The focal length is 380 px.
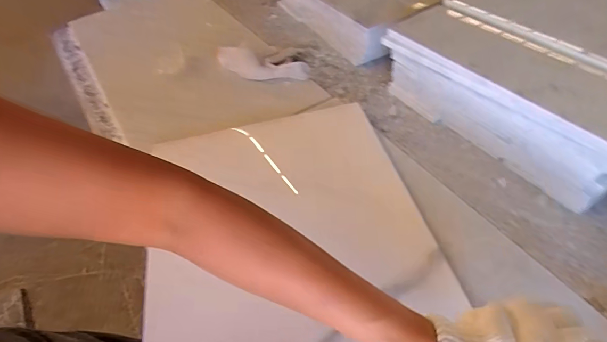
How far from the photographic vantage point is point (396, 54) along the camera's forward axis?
0.54 m

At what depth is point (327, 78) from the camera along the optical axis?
2.234ft

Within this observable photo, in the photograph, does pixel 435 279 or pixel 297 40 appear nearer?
pixel 435 279

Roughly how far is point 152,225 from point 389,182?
10.92 inches

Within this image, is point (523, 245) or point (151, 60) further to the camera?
point (151, 60)

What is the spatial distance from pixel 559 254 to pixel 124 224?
16.67 inches

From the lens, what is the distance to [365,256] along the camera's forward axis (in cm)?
41.0

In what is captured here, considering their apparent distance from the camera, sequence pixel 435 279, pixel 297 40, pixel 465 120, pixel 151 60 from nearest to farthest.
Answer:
1. pixel 435 279
2. pixel 465 120
3. pixel 151 60
4. pixel 297 40

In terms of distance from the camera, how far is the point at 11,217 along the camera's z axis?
228 mm

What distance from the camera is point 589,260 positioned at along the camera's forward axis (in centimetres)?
40.1

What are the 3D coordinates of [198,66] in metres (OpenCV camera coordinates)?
(-0.187, -0.186, 0.684)

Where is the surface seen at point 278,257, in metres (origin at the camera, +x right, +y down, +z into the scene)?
(-0.018, 0.063, 0.277)

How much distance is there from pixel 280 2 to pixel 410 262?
690 millimetres

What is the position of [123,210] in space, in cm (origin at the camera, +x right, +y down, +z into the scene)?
(-12.3, 2.7, 26.1)

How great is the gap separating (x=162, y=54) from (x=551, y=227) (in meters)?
0.65

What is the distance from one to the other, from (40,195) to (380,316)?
0.749 feet

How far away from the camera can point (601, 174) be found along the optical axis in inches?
15.45

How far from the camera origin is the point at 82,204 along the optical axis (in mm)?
243

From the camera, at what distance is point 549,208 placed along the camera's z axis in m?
0.45

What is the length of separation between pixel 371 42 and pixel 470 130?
0.725ft

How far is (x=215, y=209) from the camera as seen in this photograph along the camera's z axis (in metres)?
0.28

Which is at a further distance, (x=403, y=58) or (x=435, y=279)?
(x=403, y=58)

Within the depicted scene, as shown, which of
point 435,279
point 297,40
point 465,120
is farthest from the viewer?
point 297,40
